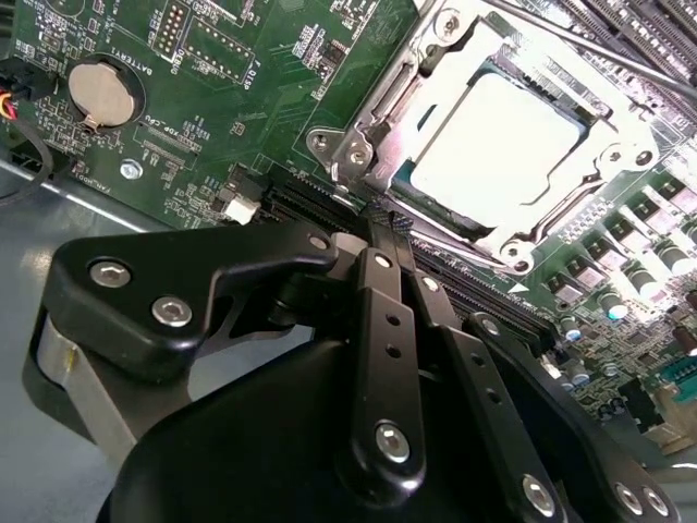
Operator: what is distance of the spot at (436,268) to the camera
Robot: About 17.1 cm.
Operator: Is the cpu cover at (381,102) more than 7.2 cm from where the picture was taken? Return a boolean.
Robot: True
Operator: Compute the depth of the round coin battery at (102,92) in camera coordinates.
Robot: About 13.3 cm.
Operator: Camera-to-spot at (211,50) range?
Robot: About 13.0 cm.
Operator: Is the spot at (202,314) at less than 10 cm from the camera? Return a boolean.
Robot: True
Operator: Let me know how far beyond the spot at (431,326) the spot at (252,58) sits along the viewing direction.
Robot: About 2.8 cm.
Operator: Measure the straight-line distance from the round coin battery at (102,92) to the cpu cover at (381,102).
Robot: About 8.7 cm.
